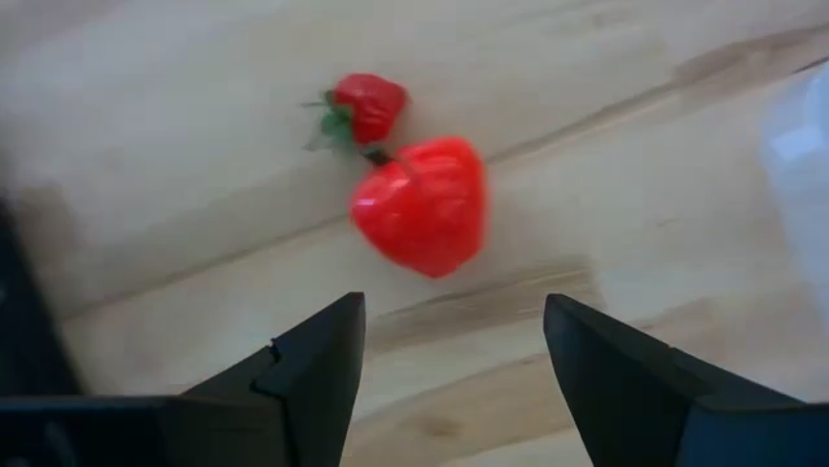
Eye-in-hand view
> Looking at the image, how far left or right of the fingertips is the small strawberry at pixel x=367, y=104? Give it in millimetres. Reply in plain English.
To line the gripper up with the small strawberry at pixel x=367, y=104, it needs to move 33 millimetres left.
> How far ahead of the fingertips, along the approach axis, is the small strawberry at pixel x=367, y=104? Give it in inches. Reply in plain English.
The forward offset of the small strawberry at pixel x=367, y=104 from the gripper's fingertips along the approach axis is 3.7 inches.
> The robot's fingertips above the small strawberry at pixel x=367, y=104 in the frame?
No.
